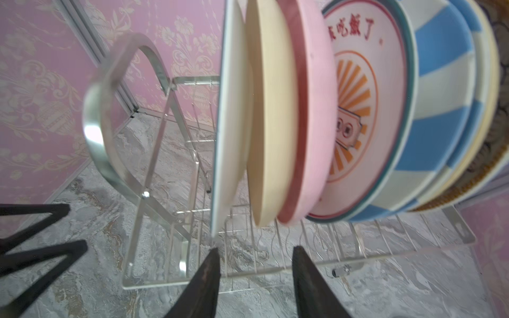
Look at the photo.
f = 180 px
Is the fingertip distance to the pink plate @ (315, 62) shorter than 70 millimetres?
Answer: nope
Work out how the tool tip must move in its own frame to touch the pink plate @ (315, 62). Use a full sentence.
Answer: The hand-frame displacement from the fingertips to the pink plate @ (315, 62) is 30 millimetres to the right, 87 millimetres up and 38 millimetres forward.
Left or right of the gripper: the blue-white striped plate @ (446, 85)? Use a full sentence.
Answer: The lateral correction needed for the blue-white striped plate @ (446, 85) is to the right.
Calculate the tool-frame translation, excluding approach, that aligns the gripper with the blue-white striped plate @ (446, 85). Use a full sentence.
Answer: The in-plane displacement from the gripper axis to the blue-white striped plate @ (446, 85) amounts to 114 millimetres to the right and 76 millimetres up.
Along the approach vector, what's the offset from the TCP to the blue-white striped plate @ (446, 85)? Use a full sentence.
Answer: Along the gripper's pointing direction, the blue-white striped plate @ (446, 85) lies ahead of the fingertips by 51 millimetres.
